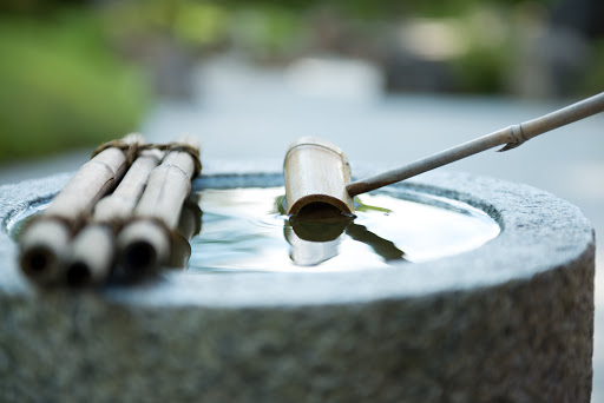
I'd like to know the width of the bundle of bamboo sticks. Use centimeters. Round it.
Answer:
12 centimeters.
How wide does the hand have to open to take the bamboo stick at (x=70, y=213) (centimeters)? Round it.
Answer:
3 centimeters.
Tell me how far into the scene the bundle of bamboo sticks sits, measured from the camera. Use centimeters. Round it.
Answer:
103 centimeters.
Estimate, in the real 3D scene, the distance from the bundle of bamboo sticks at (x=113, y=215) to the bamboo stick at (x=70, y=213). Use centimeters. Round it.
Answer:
4 centimeters.
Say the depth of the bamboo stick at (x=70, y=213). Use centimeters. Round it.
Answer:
103 centimeters.
